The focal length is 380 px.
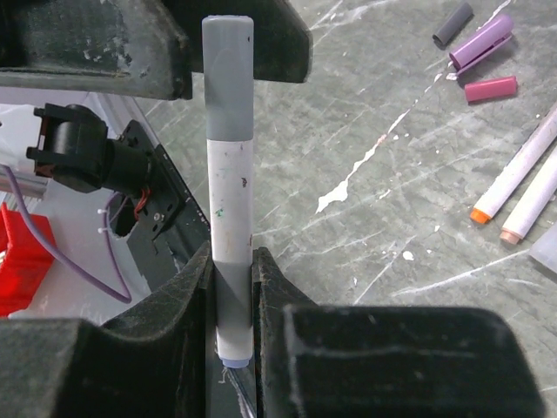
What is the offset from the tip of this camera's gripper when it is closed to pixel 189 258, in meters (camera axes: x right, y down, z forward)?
(-0.087, 0.039, 0.281)

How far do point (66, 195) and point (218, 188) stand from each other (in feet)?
2.156

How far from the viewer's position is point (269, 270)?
11.2 centimetres

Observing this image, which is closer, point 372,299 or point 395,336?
point 395,336

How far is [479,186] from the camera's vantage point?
272mm

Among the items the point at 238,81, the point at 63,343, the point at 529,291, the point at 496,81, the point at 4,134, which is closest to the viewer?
the point at 63,343

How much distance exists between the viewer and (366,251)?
0.310 m

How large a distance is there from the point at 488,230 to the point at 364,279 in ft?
0.312

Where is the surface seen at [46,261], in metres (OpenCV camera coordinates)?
(-0.403, 0.091, 0.626)

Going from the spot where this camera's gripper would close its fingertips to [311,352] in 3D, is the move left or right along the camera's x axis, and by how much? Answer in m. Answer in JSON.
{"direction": "right", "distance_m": 0.019}

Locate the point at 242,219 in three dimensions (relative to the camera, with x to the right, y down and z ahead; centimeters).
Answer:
(-1.1, 0.3, 11.7)

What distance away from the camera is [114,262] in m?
0.514

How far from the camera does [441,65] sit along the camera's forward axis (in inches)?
11.99

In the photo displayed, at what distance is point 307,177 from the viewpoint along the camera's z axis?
35.9 cm

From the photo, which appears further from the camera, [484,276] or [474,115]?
[474,115]

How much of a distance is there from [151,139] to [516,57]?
0.434 metres

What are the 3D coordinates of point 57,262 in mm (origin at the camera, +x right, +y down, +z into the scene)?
(-384, 93, 626)

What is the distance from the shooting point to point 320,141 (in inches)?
14.12

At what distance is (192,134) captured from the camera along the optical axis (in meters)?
0.477

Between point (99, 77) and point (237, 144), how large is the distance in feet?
0.130

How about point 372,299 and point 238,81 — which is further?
point 372,299

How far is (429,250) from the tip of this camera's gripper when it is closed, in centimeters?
18.4

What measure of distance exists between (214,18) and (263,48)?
0.022 meters

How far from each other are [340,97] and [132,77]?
297 mm

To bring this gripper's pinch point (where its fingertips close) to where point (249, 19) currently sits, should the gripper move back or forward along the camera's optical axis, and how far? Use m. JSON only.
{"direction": "back", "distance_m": 0.050}

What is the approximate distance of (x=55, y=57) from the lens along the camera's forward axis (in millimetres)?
97

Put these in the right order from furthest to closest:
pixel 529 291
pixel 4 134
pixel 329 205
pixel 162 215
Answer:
pixel 162 215 > pixel 4 134 > pixel 329 205 > pixel 529 291
